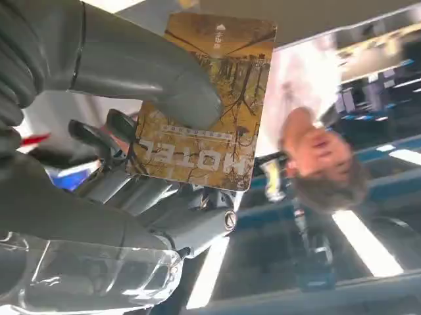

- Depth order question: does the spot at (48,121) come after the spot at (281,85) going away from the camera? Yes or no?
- Yes
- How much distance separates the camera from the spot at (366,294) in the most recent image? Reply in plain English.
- Along the camera's viewing axis, the spot at (366,294) in the most recent image is 206 centimetres out.
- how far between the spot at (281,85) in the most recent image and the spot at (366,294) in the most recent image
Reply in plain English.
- The distance from the spot at (281,85) in the most recent image to the spot at (366,294) in the most recent image is 197 centimetres.
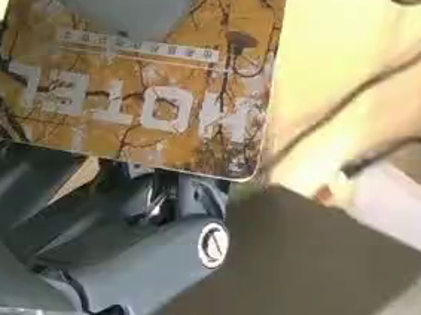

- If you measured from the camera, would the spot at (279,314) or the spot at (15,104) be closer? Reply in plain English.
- For the spot at (279,314) versus the spot at (15,104), closer to the camera is the spot at (15,104).
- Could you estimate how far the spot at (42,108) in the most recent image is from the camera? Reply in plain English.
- The range from the camera to the spot at (42,108) in the most recent image is 13 centimetres.
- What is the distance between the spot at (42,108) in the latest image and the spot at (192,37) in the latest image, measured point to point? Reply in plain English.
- Going straight from the spot at (42,108) in the latest image to the spot at (192,37) in the latest image covers 3 centimetres.
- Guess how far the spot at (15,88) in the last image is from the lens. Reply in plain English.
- The z-distance from the camera to the spot at (15,88) in the last image is 13 centimetres.
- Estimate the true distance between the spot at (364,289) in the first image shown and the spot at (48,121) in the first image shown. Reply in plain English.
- The segment joining the spot at (364,289) in the first image shown and the spot at (48,121) in the first image shown has a length of 232 centimetres.
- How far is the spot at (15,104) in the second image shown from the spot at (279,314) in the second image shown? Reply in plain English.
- The real-world distance between the spot at (15,104) in the second image shown and the spot at (279,314) in the second image shown is approximately 33 centimetres.
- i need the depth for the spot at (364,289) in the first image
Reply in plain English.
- By my estimate, the spot at (364,289) in the first image is 205 centimetres from the camera.
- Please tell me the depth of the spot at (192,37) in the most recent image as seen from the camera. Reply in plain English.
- The depth at the spot at (192,37) in the most recent image is 12 centimetres.
